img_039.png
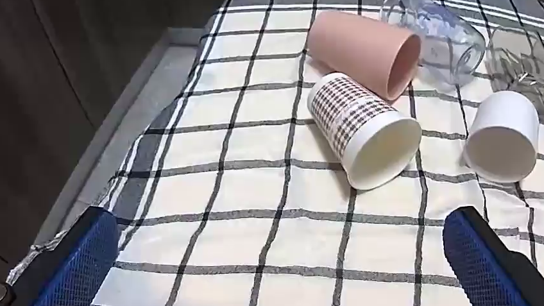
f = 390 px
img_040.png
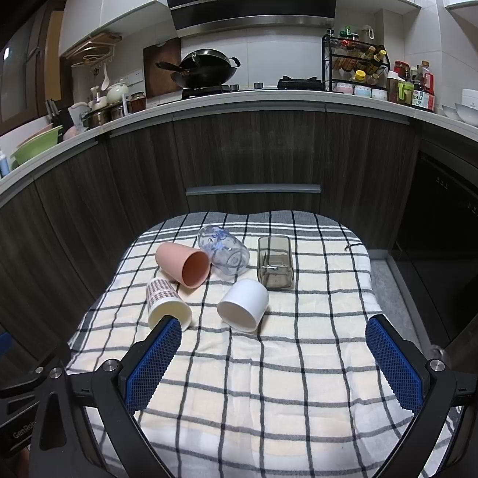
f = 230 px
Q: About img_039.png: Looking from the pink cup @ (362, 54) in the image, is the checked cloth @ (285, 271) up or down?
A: Down.
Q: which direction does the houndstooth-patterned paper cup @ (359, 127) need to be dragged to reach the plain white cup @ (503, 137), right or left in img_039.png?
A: Right.
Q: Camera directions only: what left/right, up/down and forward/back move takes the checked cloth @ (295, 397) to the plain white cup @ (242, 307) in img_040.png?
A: Left by 7.1 cm, up by 11.5 cm, forward by 4.8 cm.
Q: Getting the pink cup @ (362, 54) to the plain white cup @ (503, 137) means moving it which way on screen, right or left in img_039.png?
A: Right.
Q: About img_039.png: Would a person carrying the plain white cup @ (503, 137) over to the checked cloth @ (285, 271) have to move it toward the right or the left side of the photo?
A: Left.
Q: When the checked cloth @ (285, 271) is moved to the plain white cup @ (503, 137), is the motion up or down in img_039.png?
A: Up.
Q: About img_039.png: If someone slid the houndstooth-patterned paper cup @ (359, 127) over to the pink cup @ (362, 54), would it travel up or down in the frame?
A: Up.
